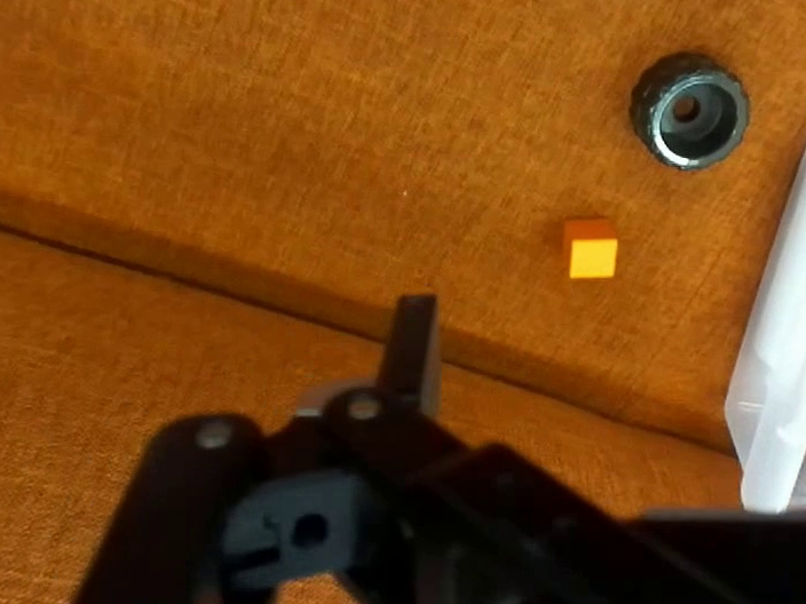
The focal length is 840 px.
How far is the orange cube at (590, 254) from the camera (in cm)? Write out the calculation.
True span ≈ 3.6 cm
Edge pixels: (590, 217), (590, 279)
Span in the image = 279 - 217 = 62 px
Distance = focal length × true span / span in the image = 840 × 3.6 / 62 = 48.8 cm
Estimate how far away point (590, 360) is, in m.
0.543
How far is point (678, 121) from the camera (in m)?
0.464
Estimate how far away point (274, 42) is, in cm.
43.0
